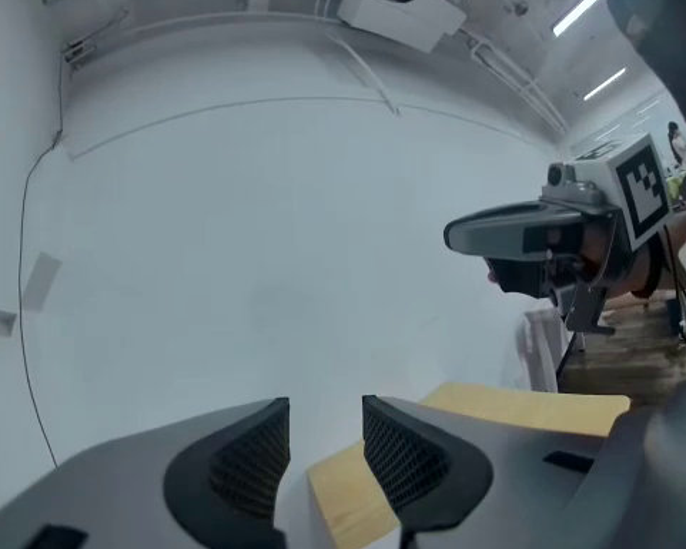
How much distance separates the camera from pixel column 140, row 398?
I'd estimate 40 cm.

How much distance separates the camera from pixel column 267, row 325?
I'd estimate 60 cm.

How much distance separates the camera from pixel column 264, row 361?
I'd estimate 56 cm.

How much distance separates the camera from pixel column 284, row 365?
I'd estimate 58 cm.

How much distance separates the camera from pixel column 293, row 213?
I'd estimate 73 cm.

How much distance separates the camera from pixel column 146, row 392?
I'd estimate 42 cm.

